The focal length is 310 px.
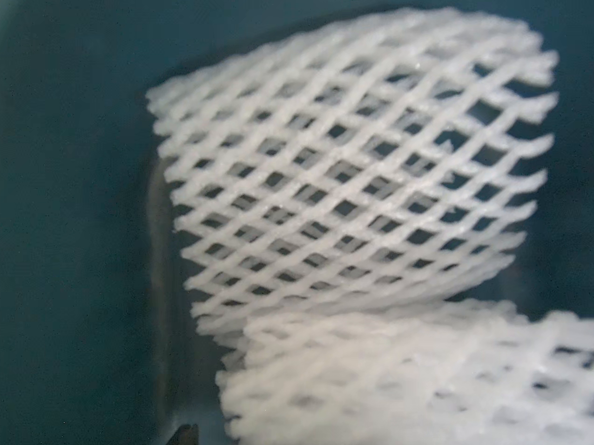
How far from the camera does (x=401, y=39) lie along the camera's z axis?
85 mm

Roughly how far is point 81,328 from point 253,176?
5.8cm

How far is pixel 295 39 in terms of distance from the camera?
8.6 cm

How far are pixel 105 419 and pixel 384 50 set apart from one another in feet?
0.379

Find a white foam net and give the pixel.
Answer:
[320,399]

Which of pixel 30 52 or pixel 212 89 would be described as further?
pixel 212 89

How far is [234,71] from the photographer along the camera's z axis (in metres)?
0.087

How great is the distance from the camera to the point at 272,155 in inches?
3.55

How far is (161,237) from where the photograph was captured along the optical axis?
11.0 centimetres

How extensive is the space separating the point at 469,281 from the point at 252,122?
8.6cm

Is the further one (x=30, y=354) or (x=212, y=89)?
(x=212, y=89)

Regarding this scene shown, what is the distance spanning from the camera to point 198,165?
0.300 feet

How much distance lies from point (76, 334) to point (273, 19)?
0.087 m

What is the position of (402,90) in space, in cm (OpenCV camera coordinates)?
(2.7, -3.1, 8.6)

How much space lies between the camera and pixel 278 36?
86mm

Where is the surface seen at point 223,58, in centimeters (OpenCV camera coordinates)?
(-2.0, -4.1, 8.7)

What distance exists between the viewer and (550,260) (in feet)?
0.356
